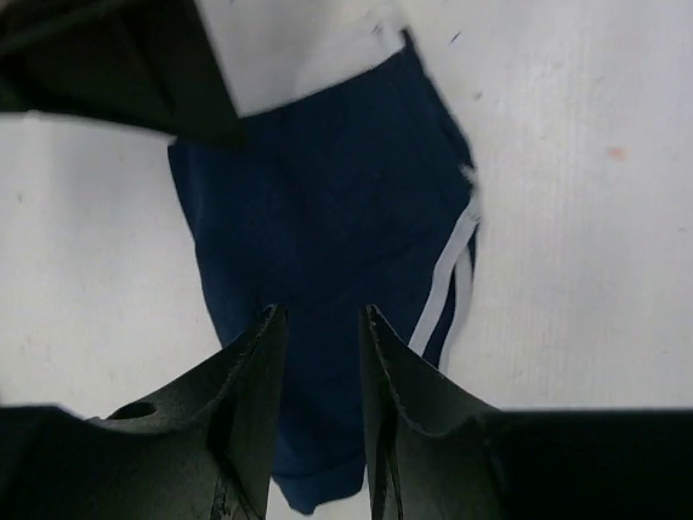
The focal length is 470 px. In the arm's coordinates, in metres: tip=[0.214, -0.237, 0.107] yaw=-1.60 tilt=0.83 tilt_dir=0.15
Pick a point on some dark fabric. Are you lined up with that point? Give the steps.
Dark fabric: pixel (327, 219)
Going straight down, the gripper lands at: (365, 277)
Error right in the image ≈ -0.020 m
Error up in the image ≈ 0.028 m
Image right, in the arm's axes = (cos(yaw), sin(yaw)) = (cos(-1.60), sin(-1.60)) = (-0.029, -1.000)
Image up, in the arm's axes = (-sin(yaw), cos(yaw)) = (1.000, -0.029)
Move = error right × image right + error up × image up = -0.020 × (-0.029, -1.000) + 0.028 × (1.000, -0.029) = (0.029, 0.019) m
New position = tip + move = (0.214, -0.237) + (0.029, 0.019) = (0.243, -0.218) m
Distance to move = √(0.029² + 0.019²) = 0.035 m
Lined up (within 0.02 m)? 0.035 ≥ 0.02, so no
